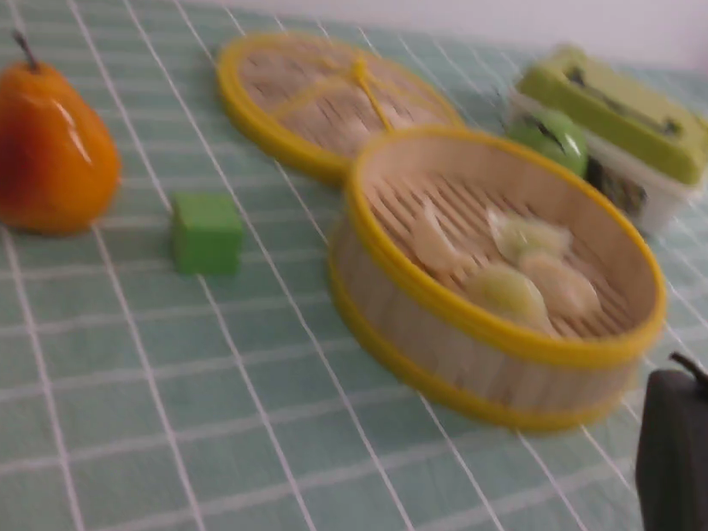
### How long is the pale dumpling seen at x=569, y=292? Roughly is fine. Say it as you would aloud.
five centimetres

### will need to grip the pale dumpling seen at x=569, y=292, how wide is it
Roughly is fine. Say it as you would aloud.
three centimetres

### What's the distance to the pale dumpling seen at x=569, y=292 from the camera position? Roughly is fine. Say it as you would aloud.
fifty-one centimetres

